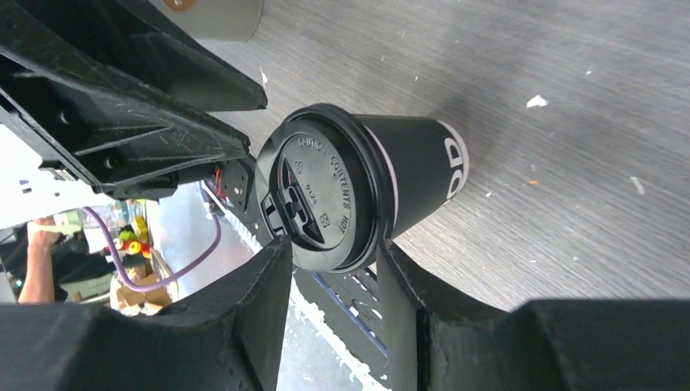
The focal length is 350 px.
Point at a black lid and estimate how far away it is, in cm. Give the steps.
Pixel: (317, 183)
Endpoints: (292, 116), (344, 270)
Size in the image = √((344 − 292)² + (270 − 116)²) = 163 px
Actual size ≈ 8.2 cm
Depth = focal length × actual size ÷ size in the image = 350 × 8.2 ÷ 163 = 17.6 cm
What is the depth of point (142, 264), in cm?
98.8
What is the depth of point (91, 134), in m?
0.169
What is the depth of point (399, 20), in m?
0.248
